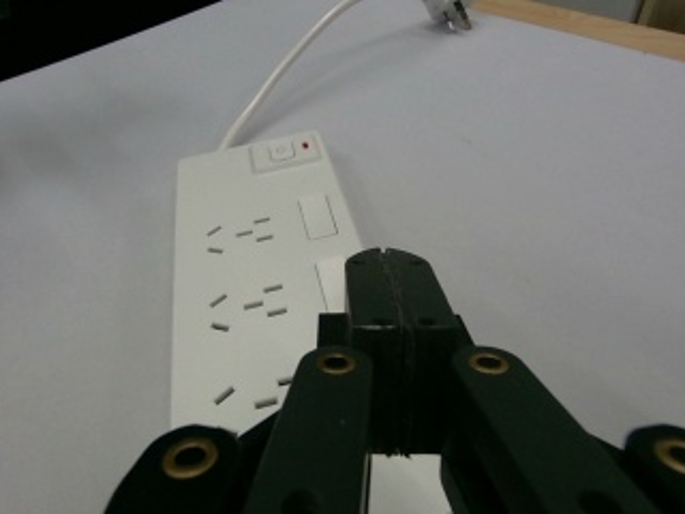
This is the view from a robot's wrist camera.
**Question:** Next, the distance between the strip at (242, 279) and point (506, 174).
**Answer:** ~161 mm.

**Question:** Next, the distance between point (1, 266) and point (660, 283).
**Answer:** ~332 mm.

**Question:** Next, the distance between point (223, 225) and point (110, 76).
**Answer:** ~277 mm.

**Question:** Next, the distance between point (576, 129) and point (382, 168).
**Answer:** ~125 mm.

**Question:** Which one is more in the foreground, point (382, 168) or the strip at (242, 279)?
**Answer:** The strip at (242, 279).

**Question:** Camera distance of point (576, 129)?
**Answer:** ~288 mm.

